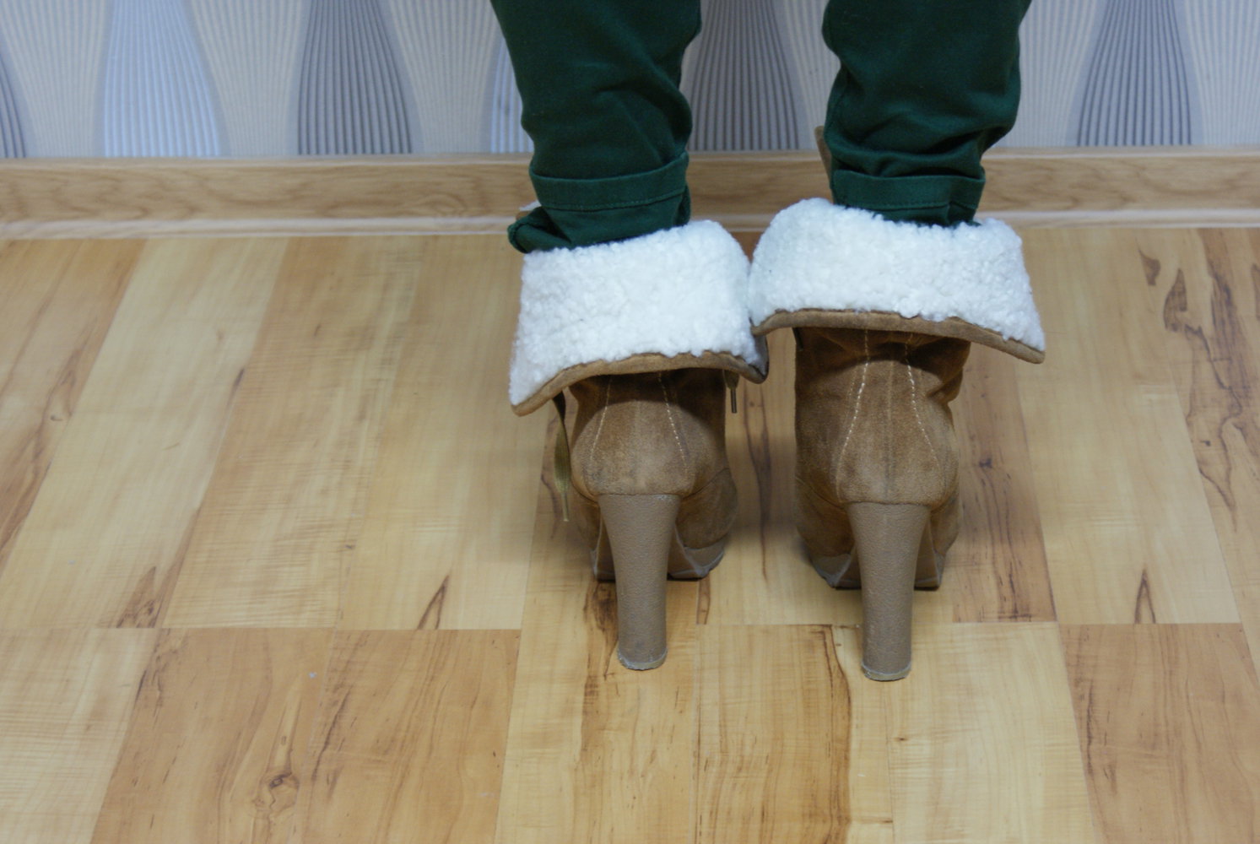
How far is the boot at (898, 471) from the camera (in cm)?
165.5
